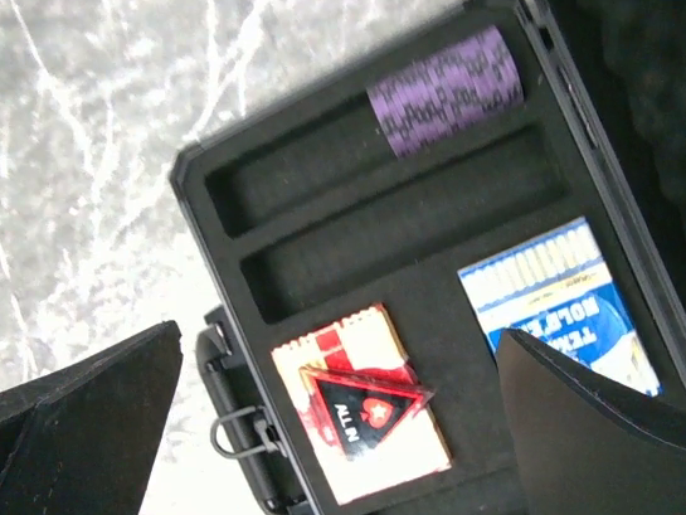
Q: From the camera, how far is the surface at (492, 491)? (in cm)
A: approx. 29.9 centimetres
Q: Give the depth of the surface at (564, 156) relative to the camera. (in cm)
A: approx. 26.3 centimetres
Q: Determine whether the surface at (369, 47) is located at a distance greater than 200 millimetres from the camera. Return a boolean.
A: true
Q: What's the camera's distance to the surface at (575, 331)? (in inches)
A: approx. 10.1 inches
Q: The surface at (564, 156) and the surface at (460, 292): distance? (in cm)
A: approx. 8.4 centimetres
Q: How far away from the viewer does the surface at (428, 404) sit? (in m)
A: approx. 0.283 metres
